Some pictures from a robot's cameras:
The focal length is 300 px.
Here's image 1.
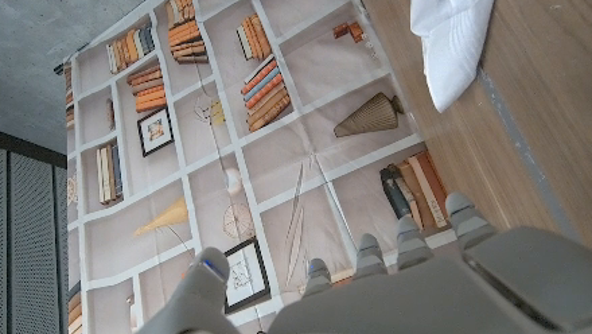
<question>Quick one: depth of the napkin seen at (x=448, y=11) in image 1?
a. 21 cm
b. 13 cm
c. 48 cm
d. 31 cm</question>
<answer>d.</answer>
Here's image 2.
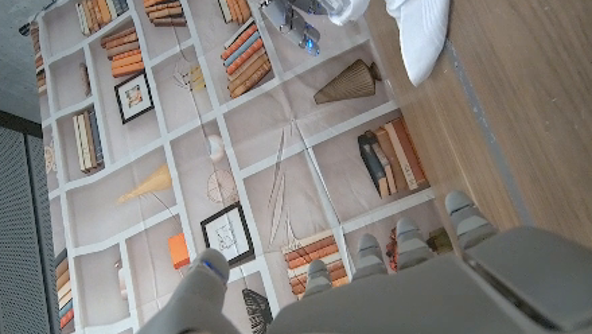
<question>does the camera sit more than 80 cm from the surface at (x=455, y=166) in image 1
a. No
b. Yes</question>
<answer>a.</answer>
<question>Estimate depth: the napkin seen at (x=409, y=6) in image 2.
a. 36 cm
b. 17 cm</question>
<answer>a.</answer>
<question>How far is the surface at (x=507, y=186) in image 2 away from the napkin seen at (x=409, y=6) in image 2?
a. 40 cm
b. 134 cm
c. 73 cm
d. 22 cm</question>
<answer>d.</answer>
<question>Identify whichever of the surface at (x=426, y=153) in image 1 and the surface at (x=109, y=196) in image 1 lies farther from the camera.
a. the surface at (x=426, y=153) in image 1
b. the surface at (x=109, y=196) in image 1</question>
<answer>b.</answer>
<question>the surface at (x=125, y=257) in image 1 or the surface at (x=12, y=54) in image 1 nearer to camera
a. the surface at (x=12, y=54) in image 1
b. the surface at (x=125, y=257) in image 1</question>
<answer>b.</answer>
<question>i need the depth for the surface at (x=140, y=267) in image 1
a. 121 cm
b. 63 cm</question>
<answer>b.</answer>
